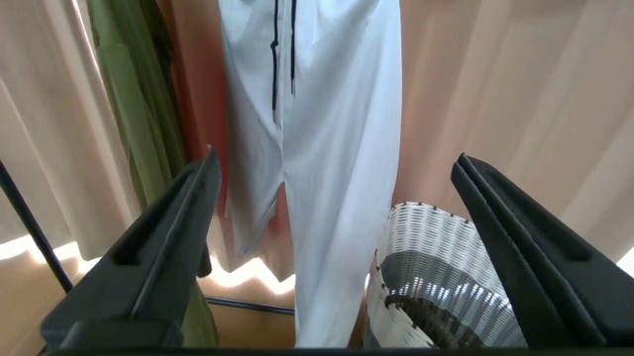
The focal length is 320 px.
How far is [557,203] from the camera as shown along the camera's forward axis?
32.13 inches

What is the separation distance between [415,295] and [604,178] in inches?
21.30

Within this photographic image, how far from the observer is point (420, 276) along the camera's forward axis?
0.860m

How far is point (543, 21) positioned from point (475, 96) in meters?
0.173

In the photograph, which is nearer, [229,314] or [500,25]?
[500,25]

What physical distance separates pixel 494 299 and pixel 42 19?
1.067m

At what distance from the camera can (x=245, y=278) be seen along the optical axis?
1034 millimetres

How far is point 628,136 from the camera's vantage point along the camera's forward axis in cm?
68.4

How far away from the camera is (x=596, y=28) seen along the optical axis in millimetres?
579

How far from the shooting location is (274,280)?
103.8 cm

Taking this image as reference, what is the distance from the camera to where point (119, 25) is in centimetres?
34.0

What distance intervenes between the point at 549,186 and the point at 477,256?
10.82 inches

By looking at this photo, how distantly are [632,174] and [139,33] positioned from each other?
102.6 centimetres

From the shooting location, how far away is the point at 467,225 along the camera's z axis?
71.1cm

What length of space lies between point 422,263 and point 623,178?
0.507m

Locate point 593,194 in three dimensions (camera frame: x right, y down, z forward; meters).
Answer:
(0.694, 0.042, 0.785)

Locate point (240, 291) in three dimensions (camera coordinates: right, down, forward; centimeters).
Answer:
(-22.9, 35.5, 100.2)

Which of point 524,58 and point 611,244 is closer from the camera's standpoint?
point 524,58

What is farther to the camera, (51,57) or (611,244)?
(611,244)

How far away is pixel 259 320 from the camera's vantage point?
93.9 cm

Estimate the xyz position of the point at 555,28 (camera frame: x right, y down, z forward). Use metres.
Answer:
(0.457, -0.283, 0.600)
